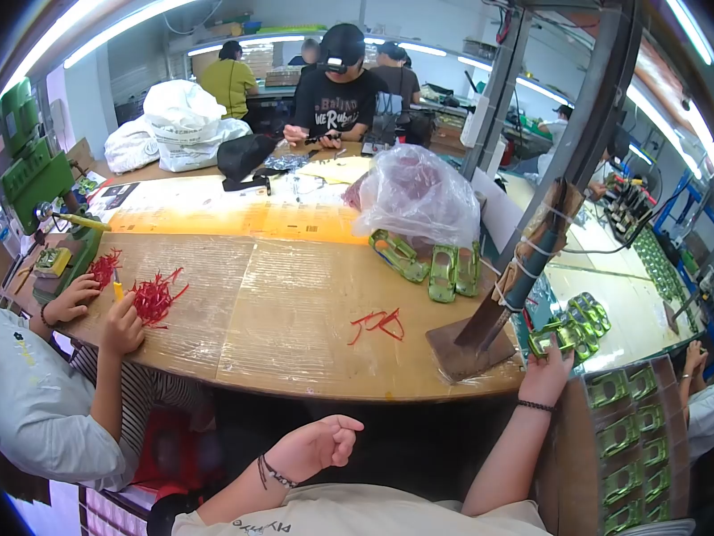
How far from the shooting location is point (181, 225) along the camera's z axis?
0.575 m

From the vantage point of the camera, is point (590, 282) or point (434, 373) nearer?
point (434, 373)

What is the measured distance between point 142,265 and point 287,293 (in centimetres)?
36.4

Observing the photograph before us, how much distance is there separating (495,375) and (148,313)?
25.14 inches

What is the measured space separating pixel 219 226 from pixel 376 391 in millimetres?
495

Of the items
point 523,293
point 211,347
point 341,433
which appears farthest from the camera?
point 211,347

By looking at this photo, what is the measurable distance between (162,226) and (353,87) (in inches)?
35.34

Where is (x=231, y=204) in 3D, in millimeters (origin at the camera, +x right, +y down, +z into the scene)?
(-322, -165, 640)

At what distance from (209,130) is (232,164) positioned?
0.155 meters

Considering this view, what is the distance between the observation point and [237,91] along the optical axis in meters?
1.611

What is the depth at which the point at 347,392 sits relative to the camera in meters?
0.375

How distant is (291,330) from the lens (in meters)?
0.431

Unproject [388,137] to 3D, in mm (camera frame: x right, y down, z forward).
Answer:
(85, -369, 715)

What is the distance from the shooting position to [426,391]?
37.7 centimetres

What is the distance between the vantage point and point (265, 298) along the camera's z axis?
1.531 feet

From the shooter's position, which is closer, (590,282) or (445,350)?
(445,350)

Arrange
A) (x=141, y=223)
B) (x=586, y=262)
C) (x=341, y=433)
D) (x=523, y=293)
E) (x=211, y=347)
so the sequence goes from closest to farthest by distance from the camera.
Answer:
(x=523, y=293) < (x=341, y=433) < (x=211, y=347) < (x=141, y=223) < (x=586, y=262)

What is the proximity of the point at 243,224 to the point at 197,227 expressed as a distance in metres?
0.122

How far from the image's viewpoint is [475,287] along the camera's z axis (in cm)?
52.7

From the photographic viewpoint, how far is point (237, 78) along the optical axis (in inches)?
60.47

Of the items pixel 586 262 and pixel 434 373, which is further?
pixel 586 262

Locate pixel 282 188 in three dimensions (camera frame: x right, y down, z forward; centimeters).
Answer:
(-20.1, -21.3, 70.0)

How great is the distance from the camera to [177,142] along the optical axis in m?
0.644
